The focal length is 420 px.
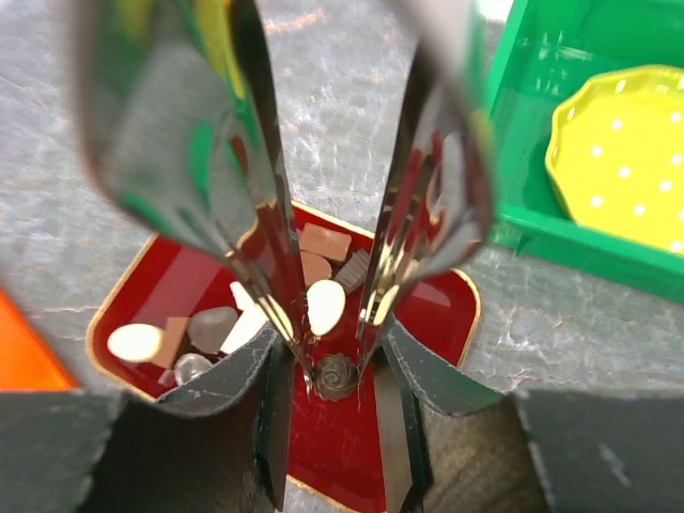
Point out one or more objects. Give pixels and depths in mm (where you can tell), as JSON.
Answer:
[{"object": "green basket", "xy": [556, 229], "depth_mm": 253}, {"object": "dark brown swirl chocolate", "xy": [337, 374]}, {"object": "dark red tray", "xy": [428, 310], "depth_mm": 298}]

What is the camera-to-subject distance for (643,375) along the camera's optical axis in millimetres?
275

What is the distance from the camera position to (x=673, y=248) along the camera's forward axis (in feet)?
0.97

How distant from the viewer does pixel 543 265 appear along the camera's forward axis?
0.31 metres

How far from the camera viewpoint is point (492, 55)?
0.40 metres

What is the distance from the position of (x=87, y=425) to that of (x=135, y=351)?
28.7cm

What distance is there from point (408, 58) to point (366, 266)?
0.759 feet

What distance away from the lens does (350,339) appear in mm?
285

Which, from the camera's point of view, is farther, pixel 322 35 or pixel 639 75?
pixel 322 35

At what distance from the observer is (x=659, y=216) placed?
1.006 feet

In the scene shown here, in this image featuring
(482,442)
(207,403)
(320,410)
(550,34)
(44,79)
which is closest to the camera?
(482,442)

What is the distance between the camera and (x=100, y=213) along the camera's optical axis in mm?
349

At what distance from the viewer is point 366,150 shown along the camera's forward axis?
0.36 metres

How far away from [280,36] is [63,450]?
0.46 metres

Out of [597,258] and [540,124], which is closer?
[597,258]

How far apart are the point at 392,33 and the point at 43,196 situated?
359 mm

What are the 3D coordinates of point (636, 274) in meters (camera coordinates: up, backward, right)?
(-0.011, -0.276, 0.198)

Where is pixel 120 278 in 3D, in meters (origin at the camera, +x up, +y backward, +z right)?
(-0.016, -0.324, -0.172)
